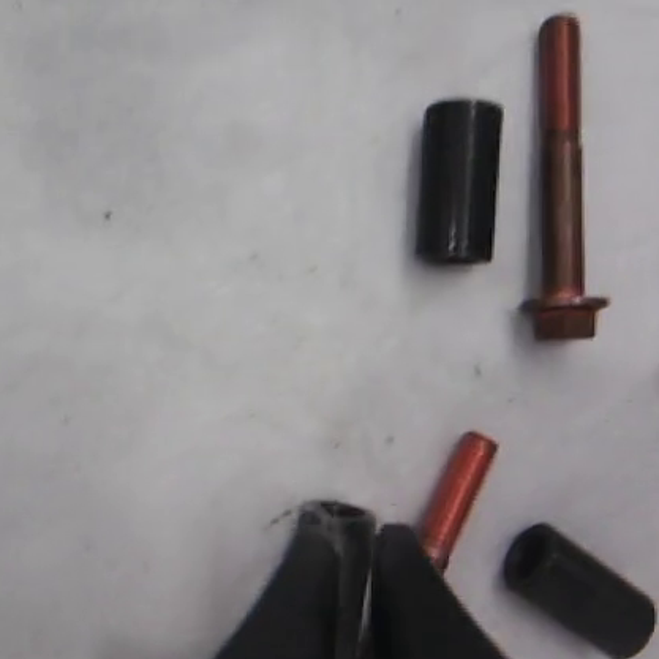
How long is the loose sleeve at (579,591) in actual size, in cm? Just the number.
4
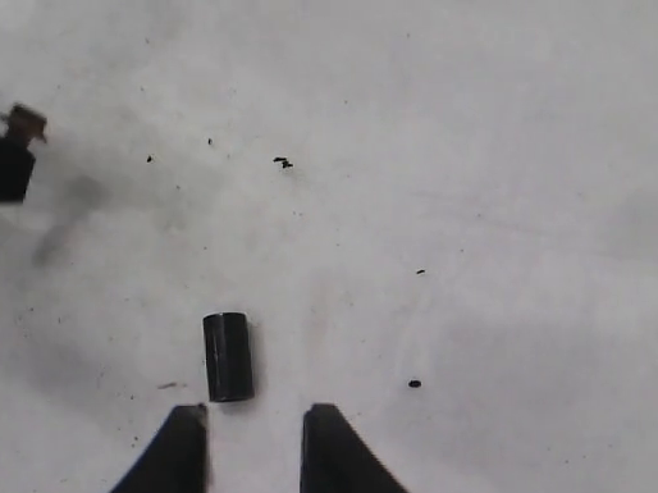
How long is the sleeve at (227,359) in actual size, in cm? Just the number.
4
